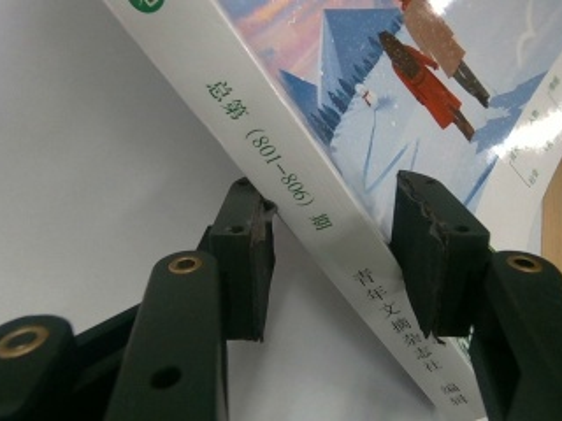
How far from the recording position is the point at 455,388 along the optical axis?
3.95 inches

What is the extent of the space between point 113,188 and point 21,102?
4.3 centimetres

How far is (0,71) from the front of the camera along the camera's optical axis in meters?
0.136

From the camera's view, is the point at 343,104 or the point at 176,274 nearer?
the point at 176,274

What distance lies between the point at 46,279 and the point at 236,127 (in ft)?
0.251

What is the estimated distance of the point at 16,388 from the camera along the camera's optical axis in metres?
0.048

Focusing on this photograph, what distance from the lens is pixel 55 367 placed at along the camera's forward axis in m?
0.053

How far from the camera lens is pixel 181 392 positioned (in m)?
0.048

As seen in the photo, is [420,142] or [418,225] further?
[420,142]

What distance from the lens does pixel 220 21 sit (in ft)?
0.259

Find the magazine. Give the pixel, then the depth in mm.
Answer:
(350, 113), 116 mm

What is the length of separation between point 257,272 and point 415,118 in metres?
0.083

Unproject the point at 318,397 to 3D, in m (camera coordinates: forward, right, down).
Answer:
(0.118, 0.012, 0.059)

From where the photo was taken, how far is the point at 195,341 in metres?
0.056

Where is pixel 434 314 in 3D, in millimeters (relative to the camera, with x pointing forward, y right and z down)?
(76, 32, 22)

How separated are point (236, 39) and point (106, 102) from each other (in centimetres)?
8.2

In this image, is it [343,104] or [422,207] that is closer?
[422,207]

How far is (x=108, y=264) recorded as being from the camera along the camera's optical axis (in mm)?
122
